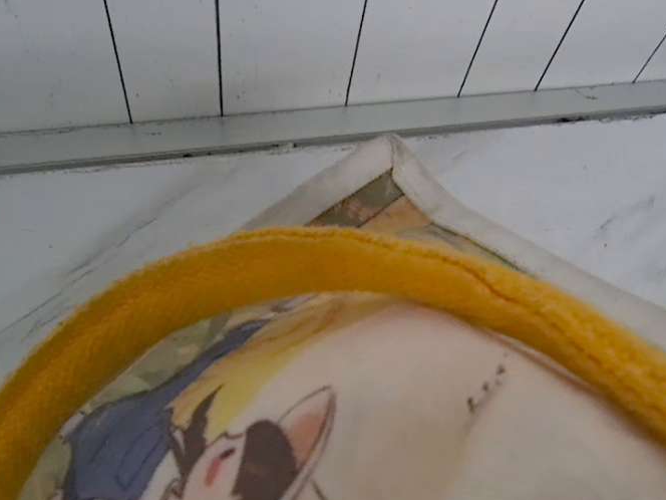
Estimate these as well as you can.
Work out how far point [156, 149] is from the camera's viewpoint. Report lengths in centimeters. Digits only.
40.2
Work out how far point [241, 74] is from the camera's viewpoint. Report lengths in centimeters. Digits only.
40.1
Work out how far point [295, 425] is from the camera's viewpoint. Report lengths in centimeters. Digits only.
13.6
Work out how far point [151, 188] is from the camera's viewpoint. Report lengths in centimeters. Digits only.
37.9
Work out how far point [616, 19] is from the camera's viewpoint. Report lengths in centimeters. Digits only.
43.2
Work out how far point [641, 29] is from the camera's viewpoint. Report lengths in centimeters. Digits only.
44.4
